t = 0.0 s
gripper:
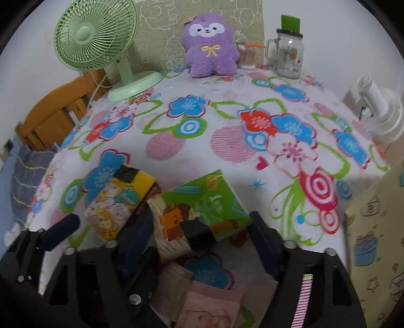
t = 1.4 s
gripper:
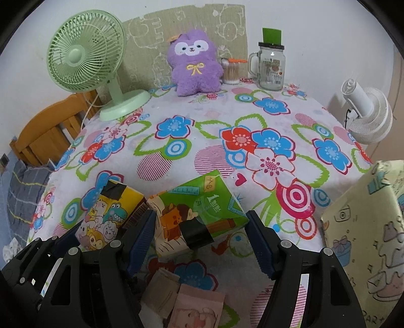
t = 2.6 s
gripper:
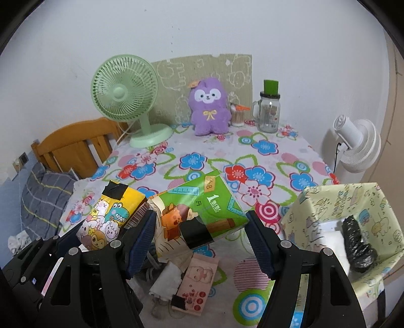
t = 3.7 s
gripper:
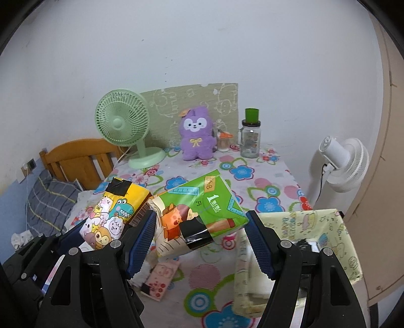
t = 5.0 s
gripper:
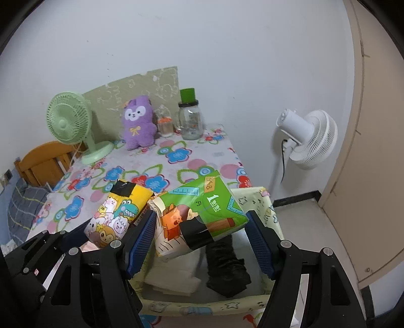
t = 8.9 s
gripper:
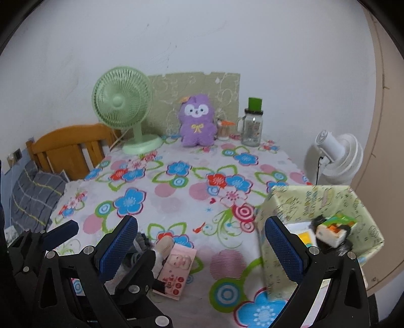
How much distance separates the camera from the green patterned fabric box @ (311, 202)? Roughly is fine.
0.22 meters
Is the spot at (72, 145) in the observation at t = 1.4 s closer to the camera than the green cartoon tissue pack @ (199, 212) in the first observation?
No
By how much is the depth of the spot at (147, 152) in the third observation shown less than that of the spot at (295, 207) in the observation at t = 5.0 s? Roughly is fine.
0.63 meters
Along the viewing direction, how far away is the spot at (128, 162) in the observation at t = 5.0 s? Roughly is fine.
0.49 meters
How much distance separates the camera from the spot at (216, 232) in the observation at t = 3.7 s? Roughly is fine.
0.10 meters
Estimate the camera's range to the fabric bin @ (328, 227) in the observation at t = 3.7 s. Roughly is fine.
0.21 meters
